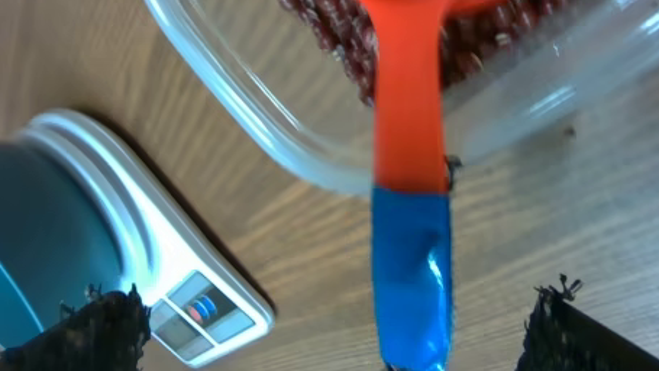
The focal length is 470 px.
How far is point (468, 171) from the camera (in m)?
0.194
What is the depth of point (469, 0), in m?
0.106
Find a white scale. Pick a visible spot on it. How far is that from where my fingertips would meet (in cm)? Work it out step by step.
Where the fingertips would meet: pixel (340, 318), depth ≈ 9.5 cm
White scale: pixel (210, 312), depth ≈ 32.8 cm
Forward = object depth − fingertip depth = 32.8 − 9.5 = 23.3 cm
Right of the fingertips ≈ -9.1 cm
Down from the fingertips ≈ 8.1 cm
Straight-line distance = √(forward² + right² + down²) = √(23.3² + (-9.1)² + 8.1²) = 26.3 cm
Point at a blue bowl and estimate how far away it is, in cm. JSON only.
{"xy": [5, 225], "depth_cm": 24.5}
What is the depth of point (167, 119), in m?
0.286
